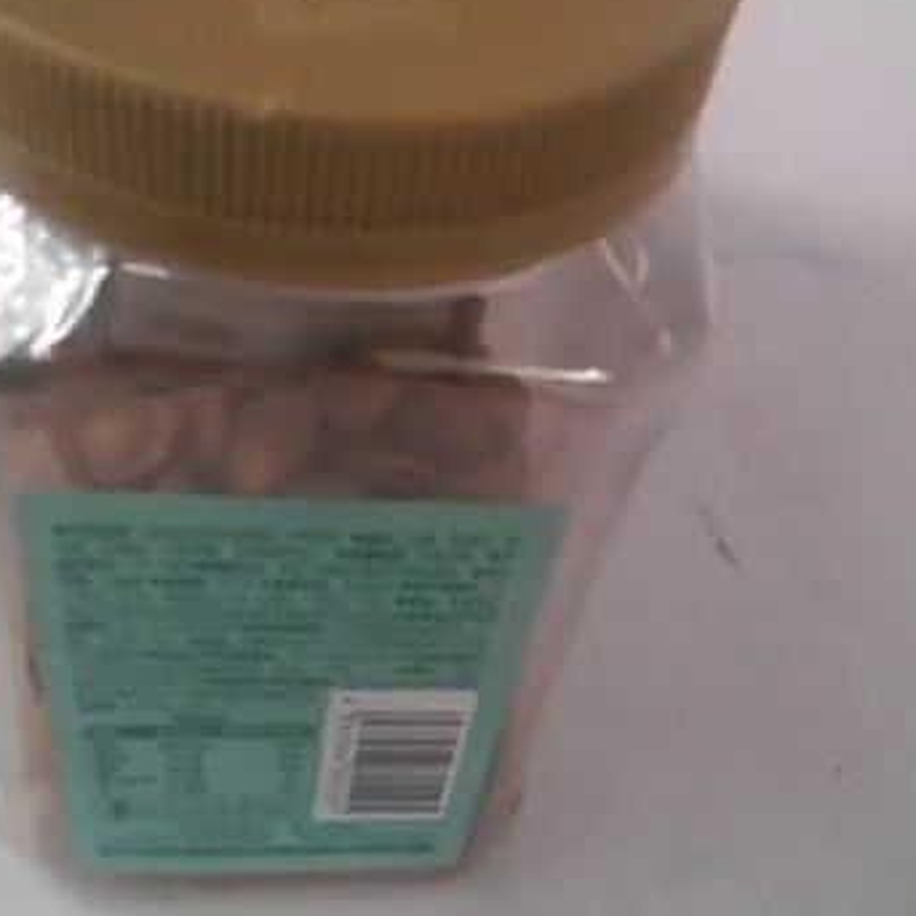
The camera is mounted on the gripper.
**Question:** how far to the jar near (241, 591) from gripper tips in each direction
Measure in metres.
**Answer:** Move the gripper 0.021 m to the left, 0.006 m up and 0.039 m forward.

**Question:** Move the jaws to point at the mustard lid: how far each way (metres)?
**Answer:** The offset is 0.012 m to the left and 0.064 m up.

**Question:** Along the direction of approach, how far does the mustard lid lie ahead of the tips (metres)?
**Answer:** 0.018 m forward.

